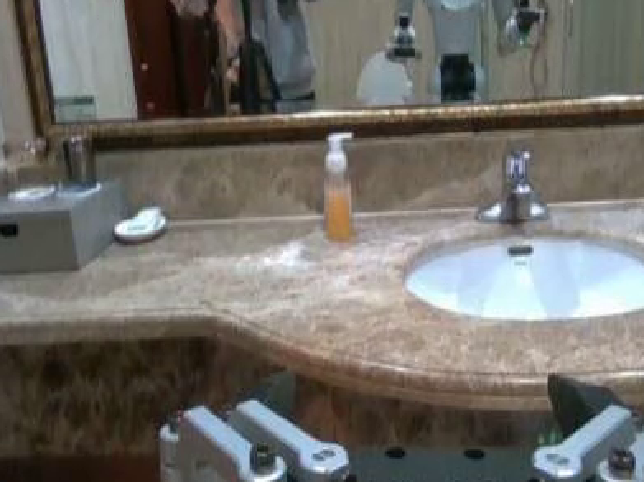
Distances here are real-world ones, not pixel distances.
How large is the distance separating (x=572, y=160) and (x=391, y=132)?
0.386 m

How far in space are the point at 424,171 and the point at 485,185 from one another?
131mm

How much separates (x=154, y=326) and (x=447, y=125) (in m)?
0.619

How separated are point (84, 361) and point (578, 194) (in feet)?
3.077

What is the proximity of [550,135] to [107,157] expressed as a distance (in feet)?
2.950

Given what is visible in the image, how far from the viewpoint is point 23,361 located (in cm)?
83.6

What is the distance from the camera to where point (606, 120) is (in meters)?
1.030

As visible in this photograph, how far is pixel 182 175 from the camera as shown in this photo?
3.674ft

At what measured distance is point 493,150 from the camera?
107.7 cm

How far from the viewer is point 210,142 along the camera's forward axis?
109.3 cm

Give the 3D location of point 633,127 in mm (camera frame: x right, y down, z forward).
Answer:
(645, -176, 1027)

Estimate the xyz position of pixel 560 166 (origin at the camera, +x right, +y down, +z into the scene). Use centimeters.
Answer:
(50.3, -11.7, 106.8)

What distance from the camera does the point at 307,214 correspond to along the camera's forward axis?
3.635 feet

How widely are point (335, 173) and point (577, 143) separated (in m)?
0.517

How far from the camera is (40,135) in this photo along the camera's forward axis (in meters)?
1.154

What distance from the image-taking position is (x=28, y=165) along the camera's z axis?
1150 mm

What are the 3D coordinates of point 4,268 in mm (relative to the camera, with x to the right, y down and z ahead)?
(-533, 34, 993)

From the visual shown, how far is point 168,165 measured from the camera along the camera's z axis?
1.117 metres
